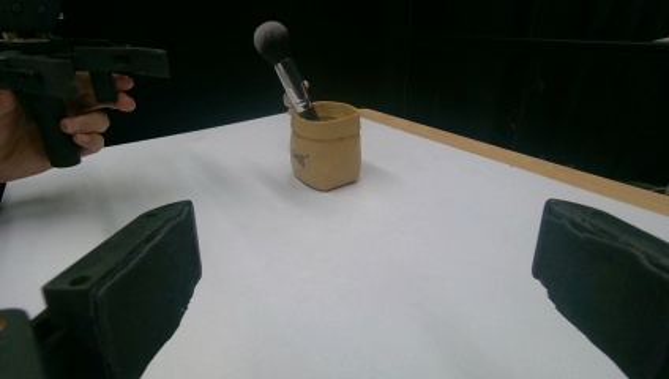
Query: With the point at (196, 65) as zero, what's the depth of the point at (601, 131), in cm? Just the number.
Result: 70.7
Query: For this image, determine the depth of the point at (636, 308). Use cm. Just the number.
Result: 6.4
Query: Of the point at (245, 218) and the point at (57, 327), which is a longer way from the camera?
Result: point at (245, 218)
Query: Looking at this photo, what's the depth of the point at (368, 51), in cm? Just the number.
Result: 128.6
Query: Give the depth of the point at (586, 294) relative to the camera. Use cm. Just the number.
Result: 7.4
